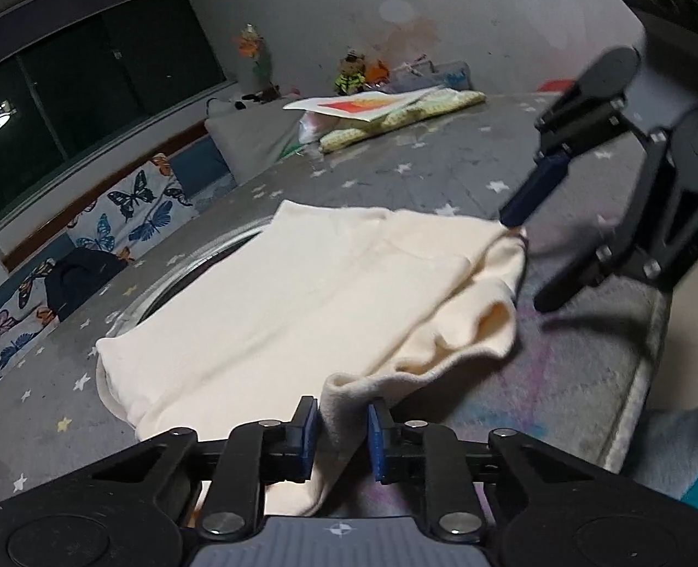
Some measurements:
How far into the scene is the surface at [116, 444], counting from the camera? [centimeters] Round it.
Depth: 24 centimeters.
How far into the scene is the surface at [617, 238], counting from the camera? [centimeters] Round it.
Depth: 15 centimeters.
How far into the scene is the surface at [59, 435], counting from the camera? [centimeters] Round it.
Depth: 28 centimeters.
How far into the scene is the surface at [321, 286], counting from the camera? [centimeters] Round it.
Depth: 29 centimeters.
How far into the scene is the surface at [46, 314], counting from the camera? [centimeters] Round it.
Depth: 138 centimeters.
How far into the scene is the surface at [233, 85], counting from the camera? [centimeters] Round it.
Depth: 276 centimeters.
